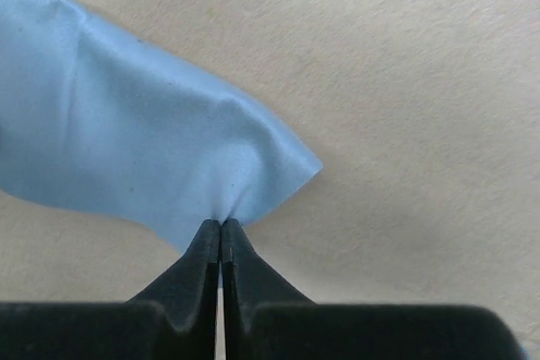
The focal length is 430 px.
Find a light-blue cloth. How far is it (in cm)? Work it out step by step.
Location: (114, 128)
Endpoints: (41, 203), (130, 34)
Size in pixels = √((130 − 41)² + (203 − 34)²) = 191 px
Physical size ≈ 7.0 cm
Distance = focal length × physical size / size in pixels = 430 × 7.0 / 191 = 15.8 cm
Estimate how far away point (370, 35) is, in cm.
14.7
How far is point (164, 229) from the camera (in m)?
0.164
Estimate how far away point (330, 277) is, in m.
0.178
